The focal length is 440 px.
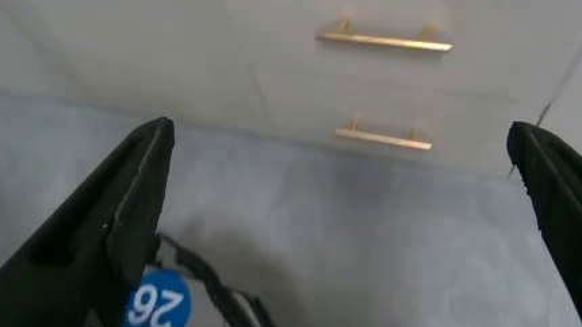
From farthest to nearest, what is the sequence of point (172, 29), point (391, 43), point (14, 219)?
point (14, 219), point (172, 29), point (391, 43)

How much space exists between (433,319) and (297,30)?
0.52 m

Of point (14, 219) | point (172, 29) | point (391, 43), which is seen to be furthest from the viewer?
point (14, 219)

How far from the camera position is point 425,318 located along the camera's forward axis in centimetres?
74.0

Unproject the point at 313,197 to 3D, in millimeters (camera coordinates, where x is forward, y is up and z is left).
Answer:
(858, -65, -44)

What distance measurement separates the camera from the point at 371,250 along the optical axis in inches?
31.42

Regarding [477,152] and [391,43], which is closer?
[391,43]

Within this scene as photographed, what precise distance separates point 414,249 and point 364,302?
12.6cm

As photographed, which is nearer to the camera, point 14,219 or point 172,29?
point 172,29

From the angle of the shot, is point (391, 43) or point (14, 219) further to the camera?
point (14, 219)

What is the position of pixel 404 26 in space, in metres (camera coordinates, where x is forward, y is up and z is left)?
(0.509, 0.161, -0.133)

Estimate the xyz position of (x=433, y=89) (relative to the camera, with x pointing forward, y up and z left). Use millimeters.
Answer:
(607, 103, -199)

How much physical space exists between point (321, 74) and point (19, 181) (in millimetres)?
773

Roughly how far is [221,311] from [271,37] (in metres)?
0.37

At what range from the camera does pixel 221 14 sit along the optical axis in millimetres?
599

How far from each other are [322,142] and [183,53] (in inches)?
12.53

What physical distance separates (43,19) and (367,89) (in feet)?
1.86

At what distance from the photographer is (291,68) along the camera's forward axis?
2.208 feet

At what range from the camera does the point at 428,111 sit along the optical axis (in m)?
0.66

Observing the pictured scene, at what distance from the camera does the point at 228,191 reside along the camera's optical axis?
2.967 feet

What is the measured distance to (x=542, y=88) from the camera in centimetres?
53.2

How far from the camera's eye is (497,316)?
0.72 metres

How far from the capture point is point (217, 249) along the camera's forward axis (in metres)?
0.86
